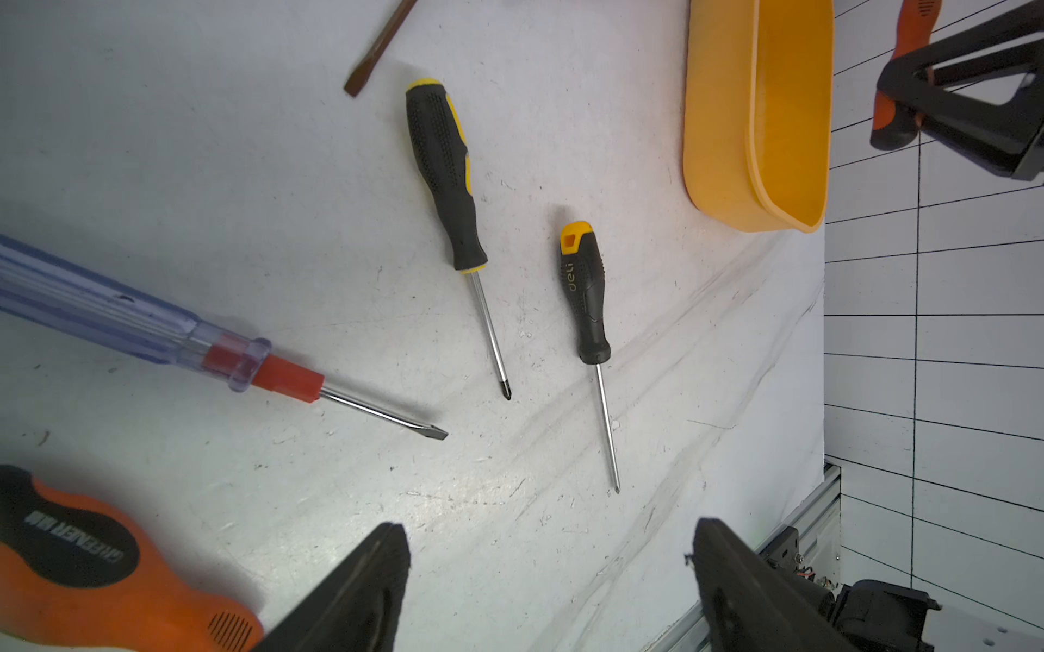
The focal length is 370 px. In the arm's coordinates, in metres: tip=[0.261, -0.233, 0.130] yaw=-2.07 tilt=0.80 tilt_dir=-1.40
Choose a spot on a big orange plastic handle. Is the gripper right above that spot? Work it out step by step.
Big orange plastic handle: at (132, 612)
Where the gripper would land: (397, 434)
Offset right in the image: about -0.087 m
Offset up in the image: about -0.032 m
Image right, in the arm's axes = (cos(yaw), sin(yaw)) = (cos(-2.07), sin(-2.07)) = (-0.479, -0.878)
Image up, in the arm's axes = (-sin(yaw), cos(yaw)) = (0.878, -0.479)
Move = offset right * image right + offset up * image up = -0.087 * (-0.479, -0.878) + (-0.032) * (0.878, -0.479) = (0.014, 0.092) m
Goal = tip + move = (0.261, -0.233) + (0.014, 0.092) = (0.275, -0.141) m
Length of the move = sqrt(0.014^2 + 0.092^2) = 0.093 m
Lined up (within 0.02 m)? 0.093 >= 0.02, so no
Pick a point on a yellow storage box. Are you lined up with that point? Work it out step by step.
Yellow storage box: at (777, 98)
Where the gripper would land: (397, 434)
Offset right in the image: about 0.344 m
Offset up in the image: about 0.253 m
Image right, in the arm's axes = (cos(yaw), sin(yaw)) = (cos(-2.07), sin(-2.07)) = (-0.479, -0.878)
Image up, in the arm's axes = (-sin(yaw), cos(yaw)) = (0.878, -0.479)
Move = offset right * image right + offset up * image up = 0.344 * (-0.479, -0.878) + 0.253 * (0.878, -0.479) = (0.057, -0.423) m
Goal = tip + move = (0.261, -0.233) + (0.057, -0.423) = (0.318, -0.656) m
Length of the move = sqrt(0.057^2 + (-0.423)^2) = 0.427 m
Lined up (within 0.02 m)? 0.427 >= 0.02, so no
